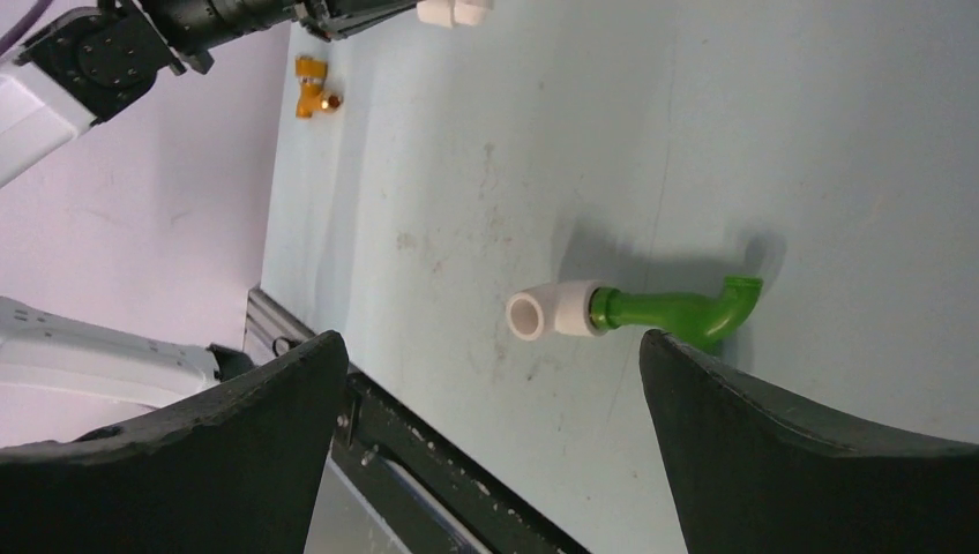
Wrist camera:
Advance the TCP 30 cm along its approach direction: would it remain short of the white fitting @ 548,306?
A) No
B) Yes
A
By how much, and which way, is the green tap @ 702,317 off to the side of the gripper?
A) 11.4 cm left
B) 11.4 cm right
B
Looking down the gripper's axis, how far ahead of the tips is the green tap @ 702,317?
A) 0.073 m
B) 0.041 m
A
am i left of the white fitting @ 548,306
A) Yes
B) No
A
